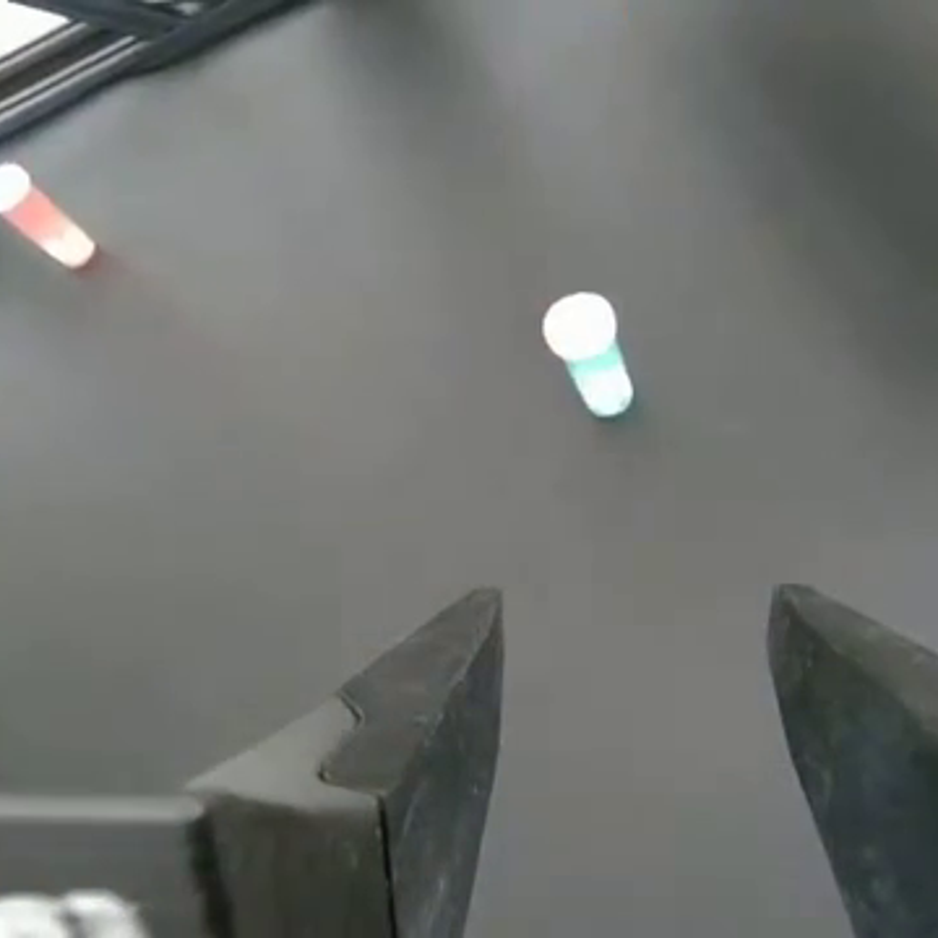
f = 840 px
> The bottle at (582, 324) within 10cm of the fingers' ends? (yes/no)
no
